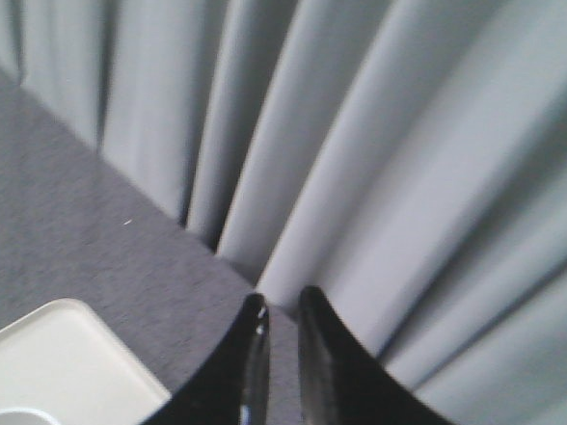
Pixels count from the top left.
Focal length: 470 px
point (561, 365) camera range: 46.8 cm.
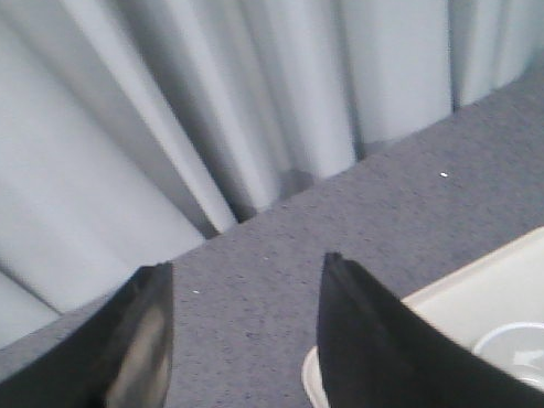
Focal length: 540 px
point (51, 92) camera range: 44.8 cm.
